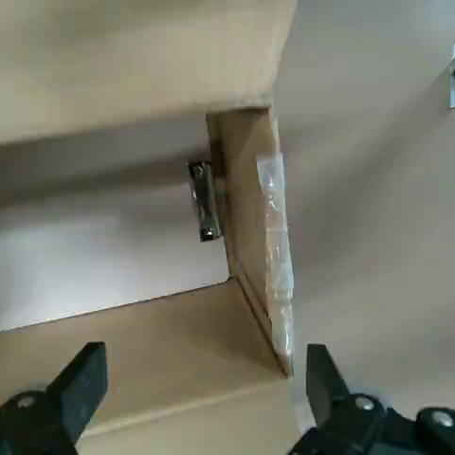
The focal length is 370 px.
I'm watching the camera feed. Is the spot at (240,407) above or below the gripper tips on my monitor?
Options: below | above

below

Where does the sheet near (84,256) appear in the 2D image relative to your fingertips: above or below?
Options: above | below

above

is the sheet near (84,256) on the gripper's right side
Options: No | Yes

No

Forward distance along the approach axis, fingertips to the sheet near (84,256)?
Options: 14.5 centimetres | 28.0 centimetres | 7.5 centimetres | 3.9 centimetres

28.0 centimetres

